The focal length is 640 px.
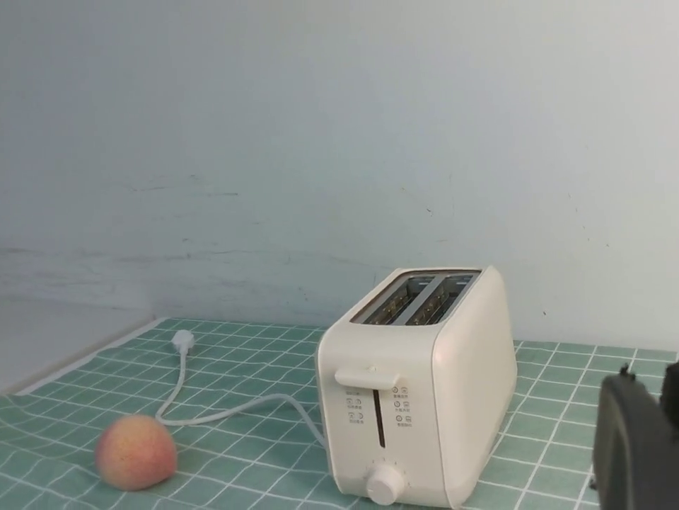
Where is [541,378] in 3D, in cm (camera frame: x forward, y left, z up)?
(77.3, -24.9, -15.3)

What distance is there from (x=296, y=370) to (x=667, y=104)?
0.593m

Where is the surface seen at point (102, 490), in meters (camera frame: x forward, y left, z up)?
(0.720, 0.255, -0.255)

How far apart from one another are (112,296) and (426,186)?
2.441ft

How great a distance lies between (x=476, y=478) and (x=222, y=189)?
673mm

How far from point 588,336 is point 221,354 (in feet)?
1.863

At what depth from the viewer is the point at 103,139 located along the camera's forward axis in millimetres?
1175

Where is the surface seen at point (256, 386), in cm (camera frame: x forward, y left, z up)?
(90.3, 11.5, -18.3)

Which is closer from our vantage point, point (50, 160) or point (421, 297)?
point (421, 297)

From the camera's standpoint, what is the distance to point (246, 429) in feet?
2.603

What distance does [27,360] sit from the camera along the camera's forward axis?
45.26 inches

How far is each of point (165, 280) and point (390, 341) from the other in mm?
786

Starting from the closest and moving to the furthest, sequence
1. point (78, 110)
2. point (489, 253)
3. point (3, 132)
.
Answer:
point (489, 253)
point (78, 110)
point (3, 132)

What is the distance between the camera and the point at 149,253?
1228 mm

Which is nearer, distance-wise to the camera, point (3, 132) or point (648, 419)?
point (648, 419)

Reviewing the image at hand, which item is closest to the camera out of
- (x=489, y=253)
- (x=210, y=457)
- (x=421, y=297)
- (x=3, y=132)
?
(x=421, y=297)

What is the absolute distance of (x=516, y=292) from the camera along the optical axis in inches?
33.95

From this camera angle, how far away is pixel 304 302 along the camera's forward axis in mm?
1075

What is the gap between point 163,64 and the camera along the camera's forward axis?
3.436 feet

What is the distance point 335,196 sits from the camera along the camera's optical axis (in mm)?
966

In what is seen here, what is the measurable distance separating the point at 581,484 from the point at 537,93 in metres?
0.450

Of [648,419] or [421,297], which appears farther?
[421,297]

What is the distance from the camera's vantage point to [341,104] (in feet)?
2.979
